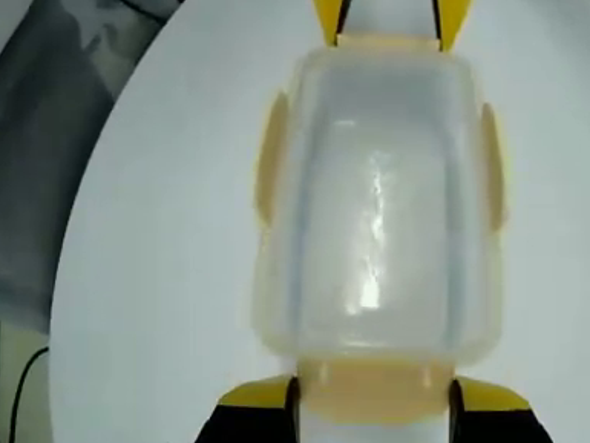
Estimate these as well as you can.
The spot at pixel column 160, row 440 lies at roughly 0.185 m from the camera.
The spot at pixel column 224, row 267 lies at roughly 0.218 m from the camera.
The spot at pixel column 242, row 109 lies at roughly 0.263 m from the camera.
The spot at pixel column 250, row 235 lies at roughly 0.222 m from the camera.
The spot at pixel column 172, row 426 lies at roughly 0.187 m from the camera.
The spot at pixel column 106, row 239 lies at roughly 0.248 m from the camera.
